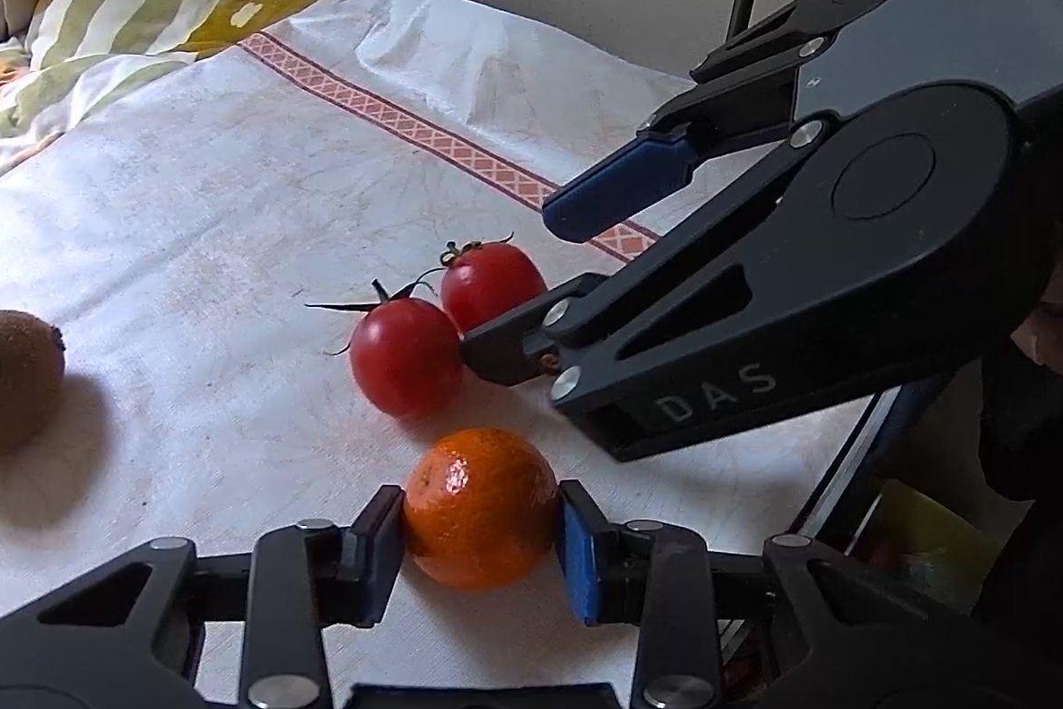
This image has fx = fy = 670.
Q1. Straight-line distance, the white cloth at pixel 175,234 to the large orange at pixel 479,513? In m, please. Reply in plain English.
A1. Straight-line distance, the white cloth at pixel 175,234 to the large orange at pixel 479,513: 0.197 metres.

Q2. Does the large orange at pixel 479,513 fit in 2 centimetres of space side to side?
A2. Nope

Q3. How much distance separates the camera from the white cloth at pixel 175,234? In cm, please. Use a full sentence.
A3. The white cloth at pixel 175,234 lies at roughly 25.6 centimetres from the camera.

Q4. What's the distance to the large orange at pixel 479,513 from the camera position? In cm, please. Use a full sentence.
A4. The depth of the large orange at pixel 479,513 is 12.9 centimetres.

